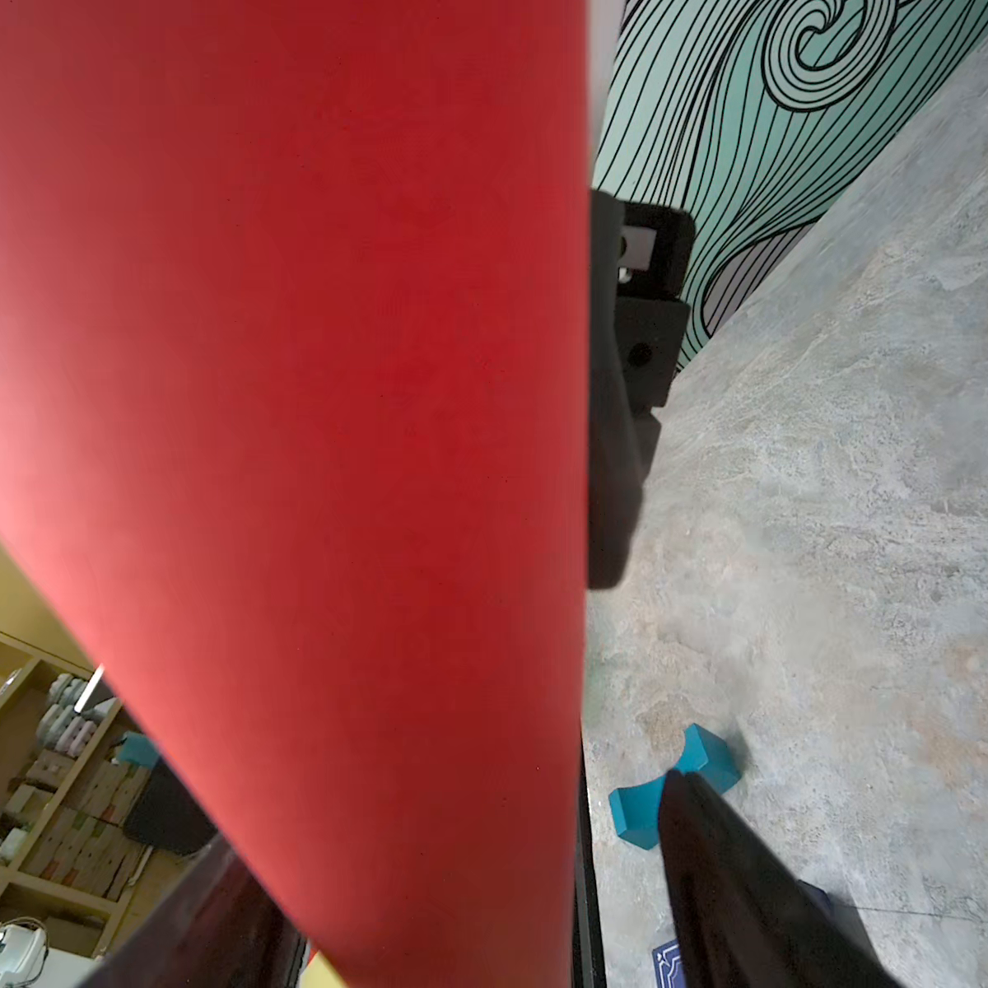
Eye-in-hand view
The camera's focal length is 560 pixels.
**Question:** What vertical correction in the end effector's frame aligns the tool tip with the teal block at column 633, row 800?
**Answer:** 222 millimetres down.

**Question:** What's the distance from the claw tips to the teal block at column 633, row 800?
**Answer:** Approx. 291 millimetres.

